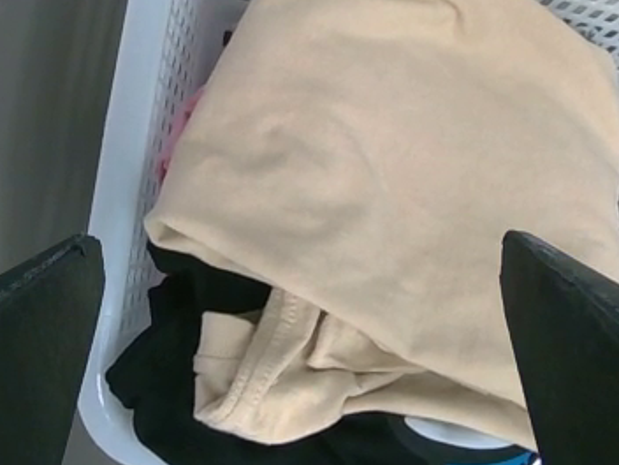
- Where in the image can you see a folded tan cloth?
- <408, 143>
